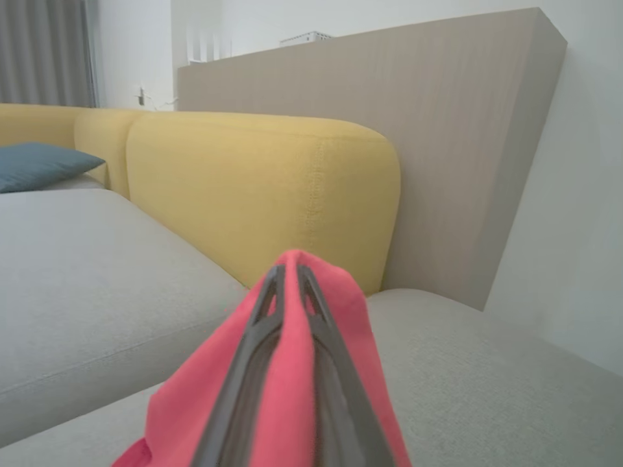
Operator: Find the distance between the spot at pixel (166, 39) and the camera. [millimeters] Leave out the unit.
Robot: 1537
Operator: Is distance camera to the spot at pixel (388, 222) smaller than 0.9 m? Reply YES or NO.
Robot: YES
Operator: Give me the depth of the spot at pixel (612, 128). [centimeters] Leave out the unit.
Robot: 68.2
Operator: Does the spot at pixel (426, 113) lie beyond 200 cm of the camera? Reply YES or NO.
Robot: NO
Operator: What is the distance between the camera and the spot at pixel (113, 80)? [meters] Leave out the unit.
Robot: 2.289
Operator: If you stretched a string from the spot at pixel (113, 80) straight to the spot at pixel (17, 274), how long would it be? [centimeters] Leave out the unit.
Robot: 234.8
